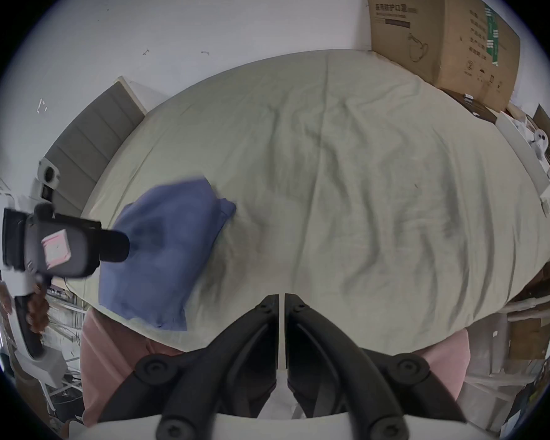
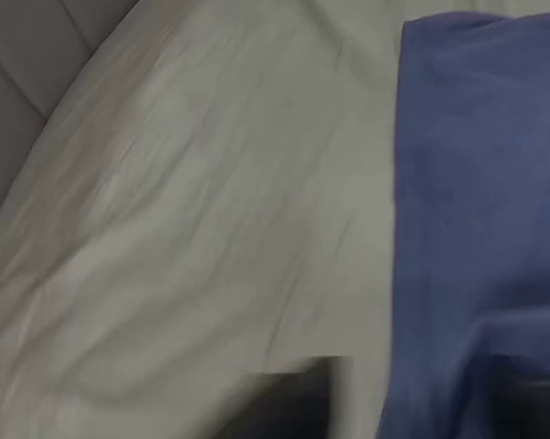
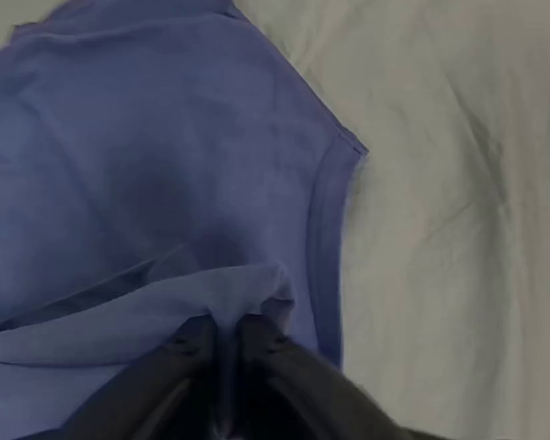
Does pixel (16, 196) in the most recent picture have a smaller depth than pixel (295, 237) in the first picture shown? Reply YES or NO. NO
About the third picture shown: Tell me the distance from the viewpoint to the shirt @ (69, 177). 22.1 cm
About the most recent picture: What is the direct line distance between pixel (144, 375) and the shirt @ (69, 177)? 18.8 cm
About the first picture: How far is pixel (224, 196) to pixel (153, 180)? 22.7 cm
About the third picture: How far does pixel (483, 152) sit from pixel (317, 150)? 9.9 cm
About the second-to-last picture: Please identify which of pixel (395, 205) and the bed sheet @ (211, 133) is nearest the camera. pixel (395, 205)
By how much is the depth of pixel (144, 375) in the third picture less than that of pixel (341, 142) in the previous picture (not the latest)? 17.8 cm
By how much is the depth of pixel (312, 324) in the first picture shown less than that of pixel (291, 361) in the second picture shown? 12.6 cm
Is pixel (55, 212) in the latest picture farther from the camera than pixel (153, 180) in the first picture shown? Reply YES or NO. NO
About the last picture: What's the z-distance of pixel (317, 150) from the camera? 20.7 cm
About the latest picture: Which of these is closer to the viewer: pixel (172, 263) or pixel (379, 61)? pixel (172, 263)
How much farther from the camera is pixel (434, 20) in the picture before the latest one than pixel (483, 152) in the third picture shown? 8.8 cm
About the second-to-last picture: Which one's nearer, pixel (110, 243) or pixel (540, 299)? pixel (540, 299)
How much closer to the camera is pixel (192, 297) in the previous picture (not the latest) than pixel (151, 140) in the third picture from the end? 23.3 cm
